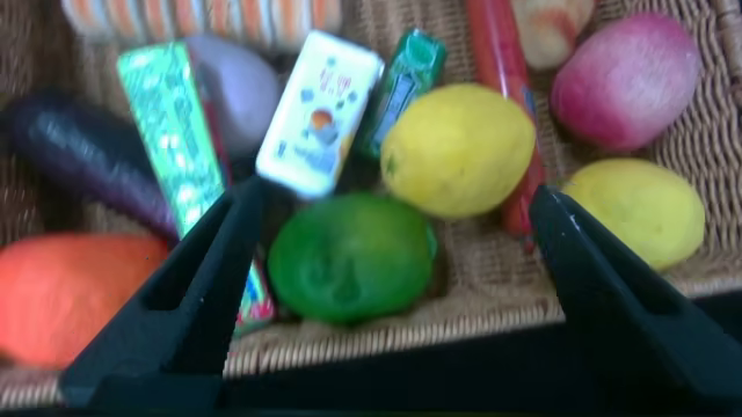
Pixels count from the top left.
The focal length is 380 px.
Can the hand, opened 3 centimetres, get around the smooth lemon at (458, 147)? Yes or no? No
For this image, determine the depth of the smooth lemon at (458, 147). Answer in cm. 16.8
